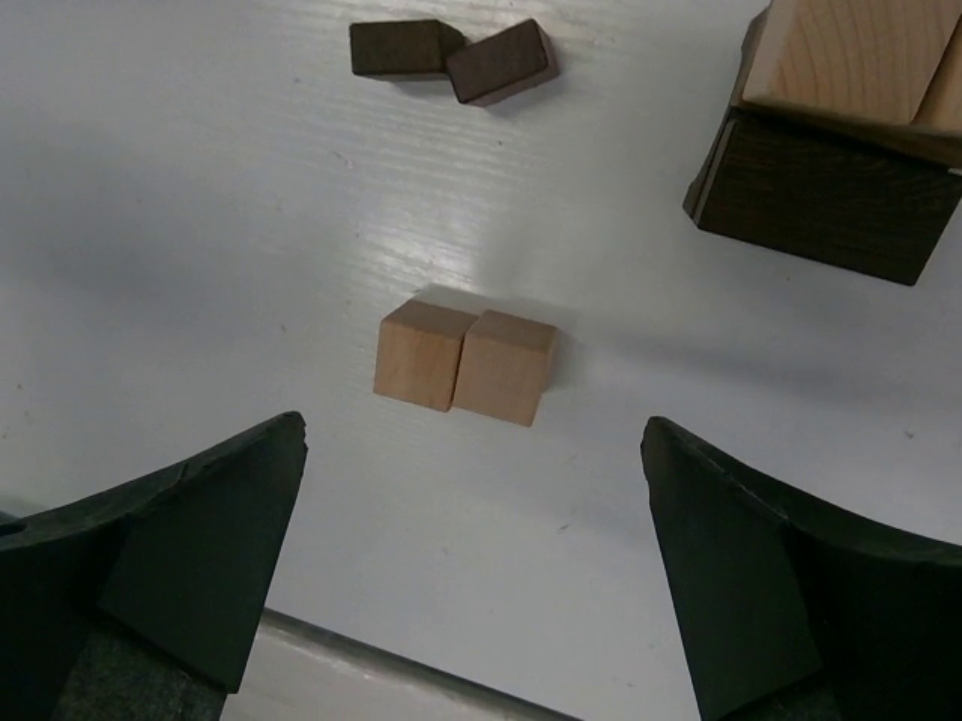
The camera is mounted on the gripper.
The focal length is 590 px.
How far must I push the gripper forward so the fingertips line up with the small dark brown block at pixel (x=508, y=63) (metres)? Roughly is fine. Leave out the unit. 0.09
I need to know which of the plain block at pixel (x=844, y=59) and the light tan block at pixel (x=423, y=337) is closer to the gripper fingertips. light tan block
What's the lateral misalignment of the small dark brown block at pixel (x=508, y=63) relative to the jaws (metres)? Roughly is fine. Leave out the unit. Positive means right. 0.01
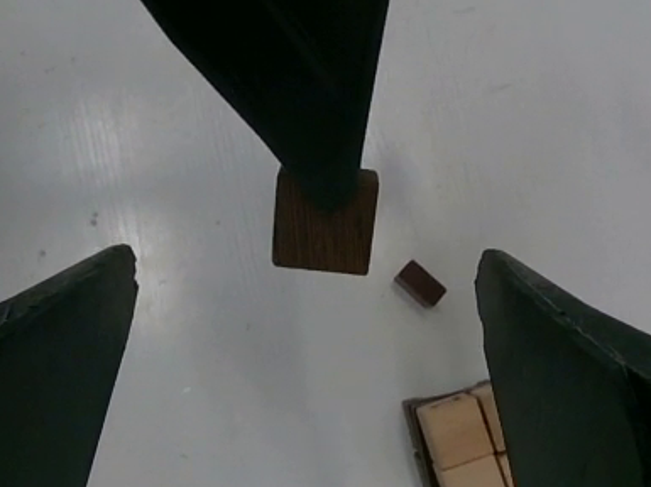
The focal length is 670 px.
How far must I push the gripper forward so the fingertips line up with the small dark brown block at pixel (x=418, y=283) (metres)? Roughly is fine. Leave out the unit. 0.13
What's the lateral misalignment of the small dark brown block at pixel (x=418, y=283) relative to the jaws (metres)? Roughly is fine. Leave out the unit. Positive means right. 0.06
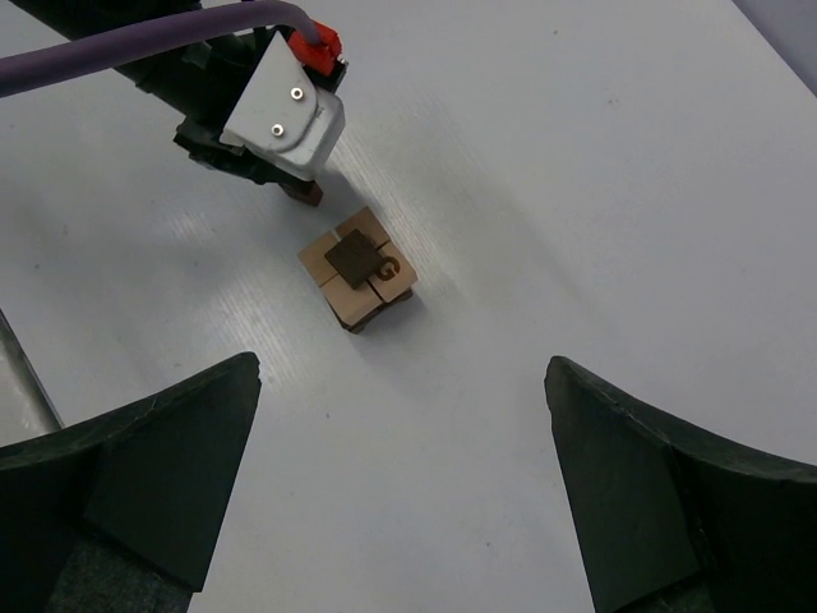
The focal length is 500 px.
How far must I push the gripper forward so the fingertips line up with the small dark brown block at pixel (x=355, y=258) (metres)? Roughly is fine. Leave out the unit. 0.16
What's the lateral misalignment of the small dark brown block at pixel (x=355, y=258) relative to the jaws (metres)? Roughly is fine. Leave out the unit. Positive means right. -0.04
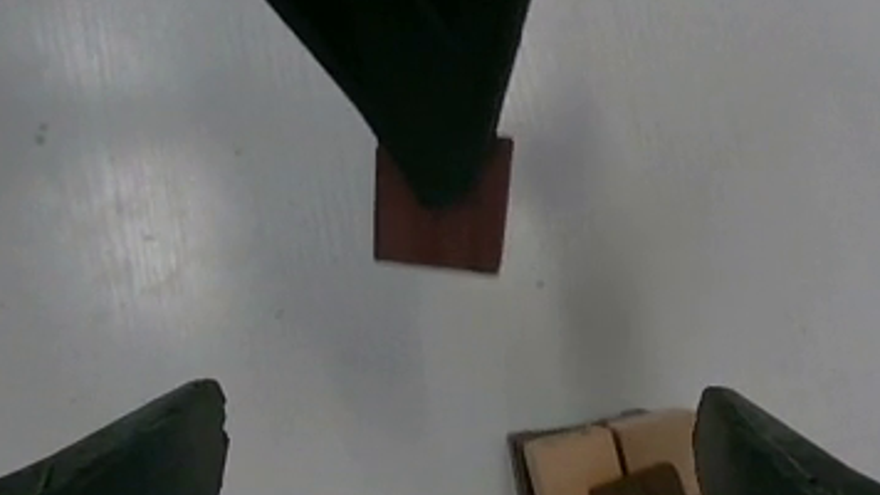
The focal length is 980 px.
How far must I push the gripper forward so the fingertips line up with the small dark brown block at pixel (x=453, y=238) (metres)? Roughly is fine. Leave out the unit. 0.07
